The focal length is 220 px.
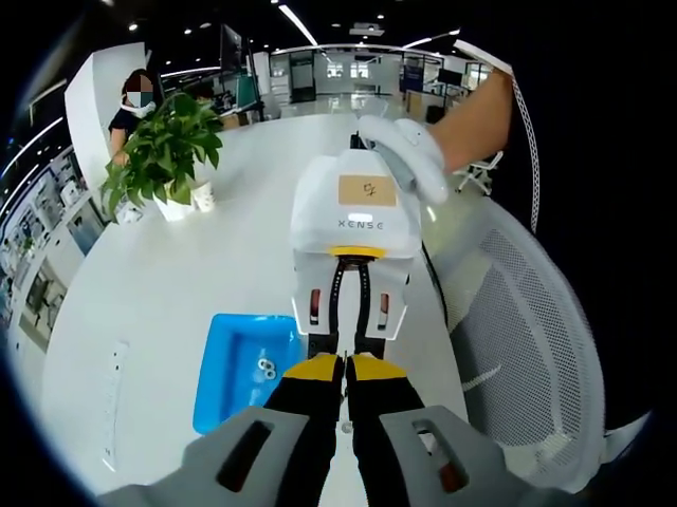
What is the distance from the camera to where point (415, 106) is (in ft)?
12.984

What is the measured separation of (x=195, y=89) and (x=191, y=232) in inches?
230.91

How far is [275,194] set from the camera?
56.4 centimetres

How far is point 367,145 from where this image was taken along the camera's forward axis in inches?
4.67

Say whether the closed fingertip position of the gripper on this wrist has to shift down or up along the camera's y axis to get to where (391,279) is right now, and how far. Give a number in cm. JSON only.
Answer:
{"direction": "up", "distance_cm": 4.1}

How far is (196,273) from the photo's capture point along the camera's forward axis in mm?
380

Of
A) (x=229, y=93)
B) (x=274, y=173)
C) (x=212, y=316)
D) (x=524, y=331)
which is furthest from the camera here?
(x=229, y=93)

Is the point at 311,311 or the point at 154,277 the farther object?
the point at 154,277

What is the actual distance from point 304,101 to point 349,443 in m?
6.401

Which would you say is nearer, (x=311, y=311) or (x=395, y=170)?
(x=395, y=170)

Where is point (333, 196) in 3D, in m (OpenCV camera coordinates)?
(-0.004, -0.026, 0.098)

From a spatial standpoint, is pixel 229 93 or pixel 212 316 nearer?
pixel 212 316

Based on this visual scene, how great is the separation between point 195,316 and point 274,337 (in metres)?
0.160

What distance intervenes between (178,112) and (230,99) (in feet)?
20.092

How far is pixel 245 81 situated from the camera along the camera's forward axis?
1.109 meters

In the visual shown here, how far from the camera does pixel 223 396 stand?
0.221 meters

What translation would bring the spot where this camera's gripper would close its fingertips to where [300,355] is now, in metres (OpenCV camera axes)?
(-0.060, 0.076, 0.159)

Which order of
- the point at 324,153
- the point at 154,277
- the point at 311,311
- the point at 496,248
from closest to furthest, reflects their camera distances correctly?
the point at 311,311, the point at 496,248, the point at 154,277, the point at 324,153

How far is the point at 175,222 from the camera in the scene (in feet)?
1.675

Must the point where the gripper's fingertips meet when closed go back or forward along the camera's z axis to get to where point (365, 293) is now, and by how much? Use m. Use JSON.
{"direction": "forward", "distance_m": 0.043}

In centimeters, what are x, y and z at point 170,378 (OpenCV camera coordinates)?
(-26.7, 19.3, 22.9)

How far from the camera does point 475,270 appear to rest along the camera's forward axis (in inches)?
12.07

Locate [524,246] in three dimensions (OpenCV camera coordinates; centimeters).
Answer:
(24.1, -1.1, 22.5)

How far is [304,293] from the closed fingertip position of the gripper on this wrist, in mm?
62

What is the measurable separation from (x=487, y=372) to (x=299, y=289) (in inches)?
11.10

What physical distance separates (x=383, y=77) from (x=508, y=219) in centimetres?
618.2

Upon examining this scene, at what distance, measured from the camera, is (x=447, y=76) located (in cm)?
314.6
